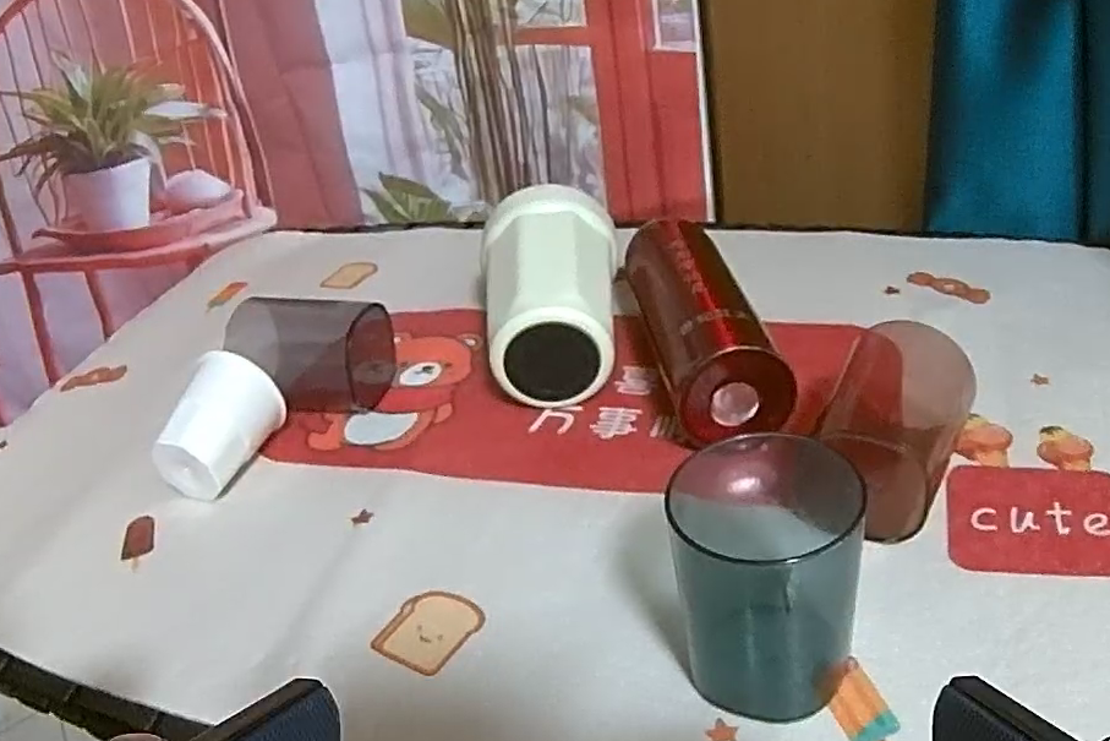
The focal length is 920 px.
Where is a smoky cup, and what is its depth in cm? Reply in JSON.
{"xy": [311, 347], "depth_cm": 50.2}
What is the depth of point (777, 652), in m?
0.310
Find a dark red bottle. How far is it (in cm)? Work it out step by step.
Pixel: (707, 337)
Endpoints: (648, 352), (753, 310)
Apparent size = sqrt((753 - 648)^2 + (352 - 310)^2) = 113 px
Physical size ≈ 6.2 cm
Distance = focal length * physical size / apparent size = 920 * 6.2 / 113 = 50.5 cm
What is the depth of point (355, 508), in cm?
46.3
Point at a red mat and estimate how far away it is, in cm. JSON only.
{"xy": [1040, 519], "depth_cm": 40.9}
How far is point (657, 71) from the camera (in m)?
0.848
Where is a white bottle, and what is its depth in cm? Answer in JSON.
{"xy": [547, 326], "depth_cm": 48.3}
